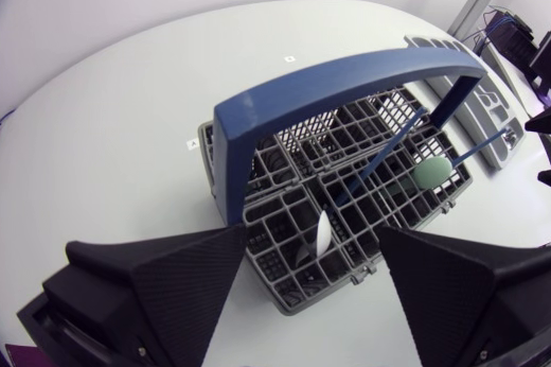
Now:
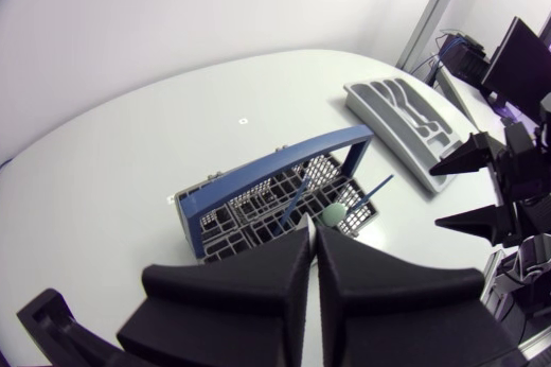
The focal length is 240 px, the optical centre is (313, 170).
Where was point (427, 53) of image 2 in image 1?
[475, 26]
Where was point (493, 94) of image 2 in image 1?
[537, 80]
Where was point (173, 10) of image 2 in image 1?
out of view
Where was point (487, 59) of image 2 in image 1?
[536, 43]
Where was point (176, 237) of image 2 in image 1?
[197, 193]
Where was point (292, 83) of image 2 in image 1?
[344, 28]
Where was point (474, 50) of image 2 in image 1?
[523, 31]
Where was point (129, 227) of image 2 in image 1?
[135, 179]
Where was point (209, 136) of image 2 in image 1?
[246, 72]
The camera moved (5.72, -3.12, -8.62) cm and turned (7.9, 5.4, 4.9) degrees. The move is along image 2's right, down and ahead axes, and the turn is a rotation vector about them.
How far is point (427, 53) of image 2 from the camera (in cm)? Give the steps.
In image 1: (475, 26)
Lens distortion: too large to triangulate
Depth by eye ~ 131.5 cm
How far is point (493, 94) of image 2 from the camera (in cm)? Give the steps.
In image 1: (537, 80)
Lens distortion: too large to triangulate
Depth by eye ~ 120.8 cm
